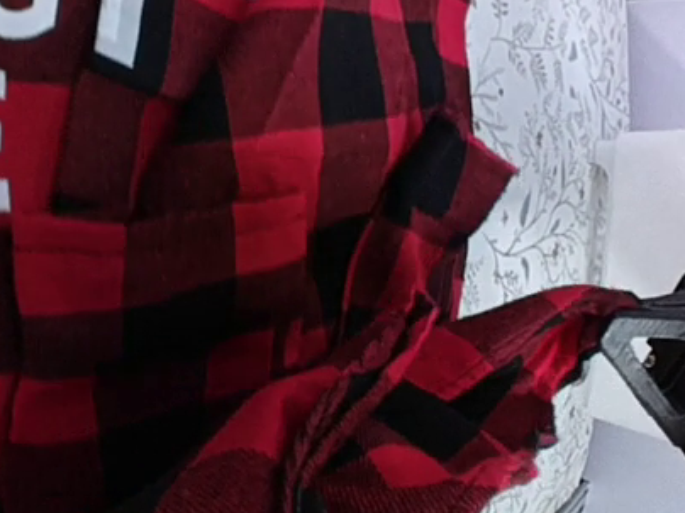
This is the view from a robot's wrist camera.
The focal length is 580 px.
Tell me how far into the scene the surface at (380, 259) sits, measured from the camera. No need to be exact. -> 22cm
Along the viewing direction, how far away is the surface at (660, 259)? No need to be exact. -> 51cm
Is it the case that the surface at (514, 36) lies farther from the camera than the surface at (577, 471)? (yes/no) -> No
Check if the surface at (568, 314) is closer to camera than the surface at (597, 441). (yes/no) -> Yes
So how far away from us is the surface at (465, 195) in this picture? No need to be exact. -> 25cm
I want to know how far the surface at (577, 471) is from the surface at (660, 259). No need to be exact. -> 34cm
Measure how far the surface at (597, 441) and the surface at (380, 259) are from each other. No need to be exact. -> 72cm
